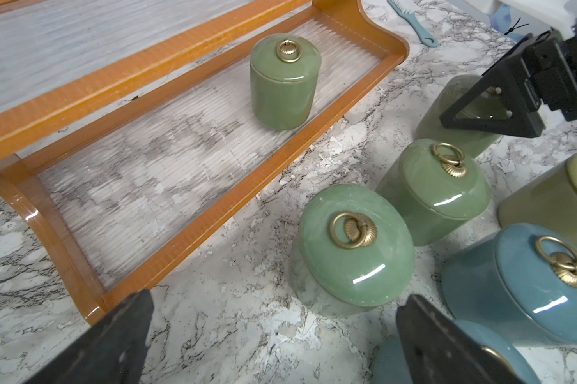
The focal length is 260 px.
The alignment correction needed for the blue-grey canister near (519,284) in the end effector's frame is 6.7 inches right and 2.6 inches down.
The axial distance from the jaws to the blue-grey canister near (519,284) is 2.4 inches.
